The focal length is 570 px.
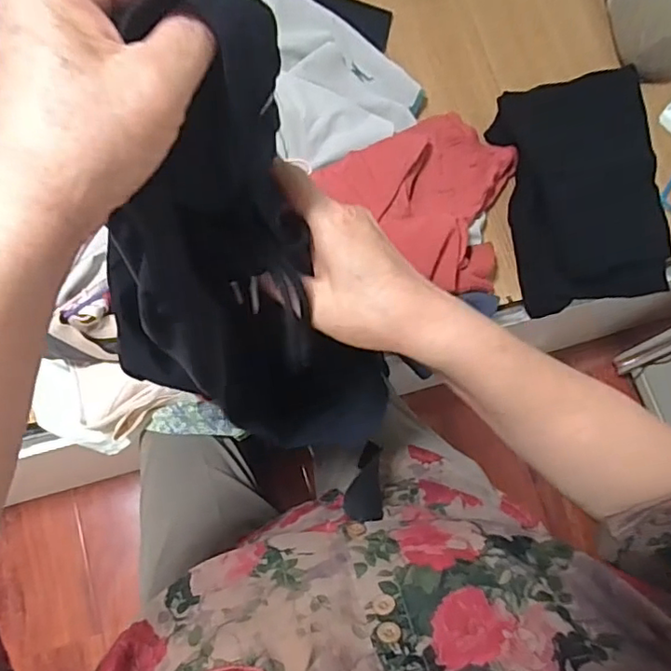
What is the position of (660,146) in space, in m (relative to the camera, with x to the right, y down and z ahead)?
(0.489, -0.279, 0.898)

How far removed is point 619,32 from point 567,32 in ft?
0.283

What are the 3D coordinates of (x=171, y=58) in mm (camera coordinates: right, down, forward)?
(-59, -97, 211)

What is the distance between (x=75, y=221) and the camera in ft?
0.692

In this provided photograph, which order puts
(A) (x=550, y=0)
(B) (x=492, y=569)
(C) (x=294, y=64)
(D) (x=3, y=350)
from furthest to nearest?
(A) (x=550, y=0)
(C) (x=294, y=64)
(B) (x=492, y=569)
(D) (x=3, y=350)

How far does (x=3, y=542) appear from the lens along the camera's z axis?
1.042 meters

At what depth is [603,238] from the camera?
859 mm

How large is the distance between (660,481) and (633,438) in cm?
3.6

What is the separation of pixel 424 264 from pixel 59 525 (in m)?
0.882

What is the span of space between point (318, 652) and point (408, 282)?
0.662 feet

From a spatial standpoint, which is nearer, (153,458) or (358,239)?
(358,239)

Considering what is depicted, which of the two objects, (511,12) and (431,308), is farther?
(511,12)

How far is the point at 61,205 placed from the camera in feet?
0.668

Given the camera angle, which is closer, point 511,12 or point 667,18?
point 667,18

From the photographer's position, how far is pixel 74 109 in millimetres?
197

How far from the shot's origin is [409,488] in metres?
0.521

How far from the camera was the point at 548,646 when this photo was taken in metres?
0.258

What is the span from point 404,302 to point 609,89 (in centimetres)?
77.5

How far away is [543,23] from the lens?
101.9 centimetres

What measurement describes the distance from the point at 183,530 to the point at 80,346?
0.251m

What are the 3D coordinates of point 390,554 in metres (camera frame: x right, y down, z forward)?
(0.033, 0.134, 0.333)

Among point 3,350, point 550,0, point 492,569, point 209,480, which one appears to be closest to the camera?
point 3,350

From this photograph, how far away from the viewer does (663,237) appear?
852 mm
